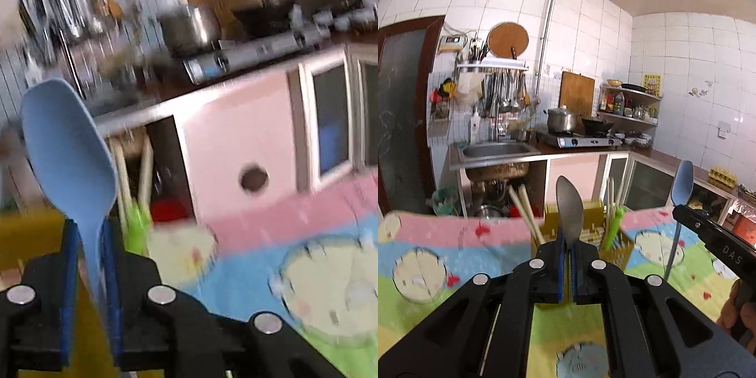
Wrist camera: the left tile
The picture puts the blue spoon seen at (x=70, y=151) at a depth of 13.1 centimetres.
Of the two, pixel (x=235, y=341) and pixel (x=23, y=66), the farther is pixel (x=23, y=66).
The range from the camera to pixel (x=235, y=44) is 130.3 centimetres.
